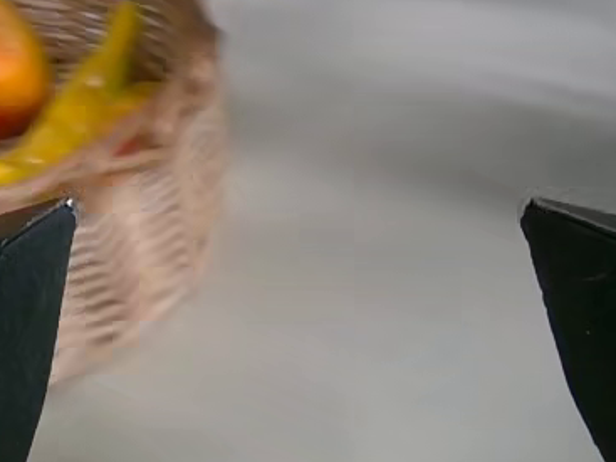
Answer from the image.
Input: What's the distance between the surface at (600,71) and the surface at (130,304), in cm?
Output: roughly 30.0 cm
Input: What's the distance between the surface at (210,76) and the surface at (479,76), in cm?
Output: roughly 21.1 cm
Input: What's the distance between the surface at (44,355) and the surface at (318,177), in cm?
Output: roughly 24.9 cm
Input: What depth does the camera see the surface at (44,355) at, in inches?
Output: Looks like 3.4 in.
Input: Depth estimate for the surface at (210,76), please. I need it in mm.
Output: I'd say 226 mm.
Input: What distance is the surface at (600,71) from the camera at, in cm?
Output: 39.2 cm.
